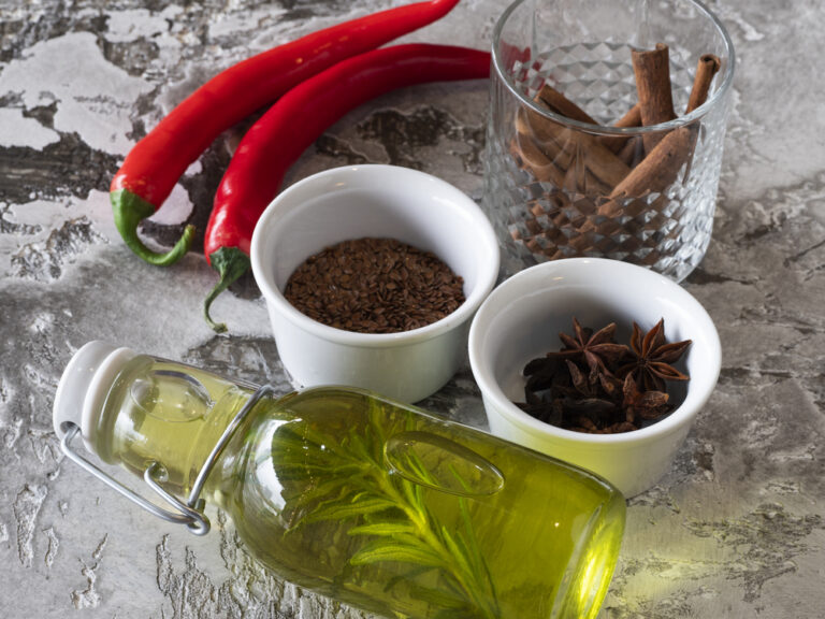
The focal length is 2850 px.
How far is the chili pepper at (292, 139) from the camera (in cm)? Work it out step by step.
Opposite edges: (207, 324), (488, 51)
Actual size ≈ 14.5 cm
Size in the image = √((488 − 207)² + (324 − 51)²) = 392 px
Depth = focal length × actual size / size in the image = 2850 × 14.5 / 392 = 105.4 cm
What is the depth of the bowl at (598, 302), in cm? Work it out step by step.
Opposite edges: (479, 308), (699, 411)
Actual size ≈ 8.3 cm
Size in the image = √((699 − 479)² + (411 − 308)²) = 243 px
Depth = focal length × actual size / size in the image = 2850 × 8.3 / 243 = 97.3 cm
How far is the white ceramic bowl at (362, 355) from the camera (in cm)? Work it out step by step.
Opposite edges: (251, 270), (499, 270)
Actual size ≈ 8.7 cm
Size in the image = 499 − 251 = 248 px
Depth = focal length × actual size / size in the image = 2850 × 8.7 / 248 = 100.0 cm
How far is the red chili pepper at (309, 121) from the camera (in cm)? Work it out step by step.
Opposite edges: (206, 323), (485, 52)
Actual size ≈ 14.4 cm
Size in the image = √((485 − 206)² + (323 − 52)²) = 389 px
Depth = focal length × actual size / size in the image = 2850 × 14.4 / 389 = 105.5 cm
